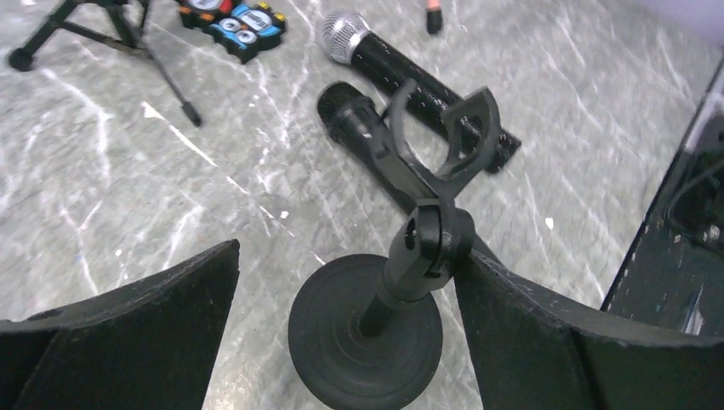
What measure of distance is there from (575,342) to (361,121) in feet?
0.878

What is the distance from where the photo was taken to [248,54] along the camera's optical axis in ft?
1.223

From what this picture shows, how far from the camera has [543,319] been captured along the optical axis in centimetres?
7.8

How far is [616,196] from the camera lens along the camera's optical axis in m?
0.370

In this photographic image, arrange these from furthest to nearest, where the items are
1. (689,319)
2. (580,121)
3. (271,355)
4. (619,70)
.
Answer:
(619,70) > (580,121) > (689,319) > (271,355)

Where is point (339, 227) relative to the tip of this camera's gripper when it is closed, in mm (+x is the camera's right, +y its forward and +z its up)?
(-12, 164, 0)

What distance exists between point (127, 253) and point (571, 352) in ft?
0.999

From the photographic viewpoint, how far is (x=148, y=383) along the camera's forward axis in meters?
0.087

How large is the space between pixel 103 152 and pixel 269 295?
0.193 meters

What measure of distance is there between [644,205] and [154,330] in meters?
0.440

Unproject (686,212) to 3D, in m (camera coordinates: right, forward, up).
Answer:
(0.322, 0.360, -0.005)

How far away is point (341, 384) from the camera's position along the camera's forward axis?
24.8 centimetres

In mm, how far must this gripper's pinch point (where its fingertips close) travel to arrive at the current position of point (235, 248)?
44

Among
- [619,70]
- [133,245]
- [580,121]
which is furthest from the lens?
[619,70]

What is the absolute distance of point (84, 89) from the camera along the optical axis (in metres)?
0.339

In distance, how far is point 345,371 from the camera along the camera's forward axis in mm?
251

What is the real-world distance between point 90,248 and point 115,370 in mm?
256

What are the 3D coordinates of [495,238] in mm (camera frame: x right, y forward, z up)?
(120, 329, -28)

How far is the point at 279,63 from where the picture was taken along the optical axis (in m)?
0.385

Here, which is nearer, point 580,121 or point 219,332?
point 219,332

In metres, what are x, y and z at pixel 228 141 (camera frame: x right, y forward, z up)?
(-0.121, 0.336, 0.060)

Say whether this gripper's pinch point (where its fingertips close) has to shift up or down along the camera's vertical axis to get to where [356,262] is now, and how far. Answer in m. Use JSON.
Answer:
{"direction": "down", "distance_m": 0.026}

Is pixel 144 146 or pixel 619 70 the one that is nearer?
pixel 144 146

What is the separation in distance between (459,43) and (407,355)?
359 millimetres

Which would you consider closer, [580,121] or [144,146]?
[144,146]

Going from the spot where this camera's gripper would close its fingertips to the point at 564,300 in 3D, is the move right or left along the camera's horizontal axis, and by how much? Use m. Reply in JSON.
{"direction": "right", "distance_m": 0.057}

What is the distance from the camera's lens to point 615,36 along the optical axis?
490 millimetres
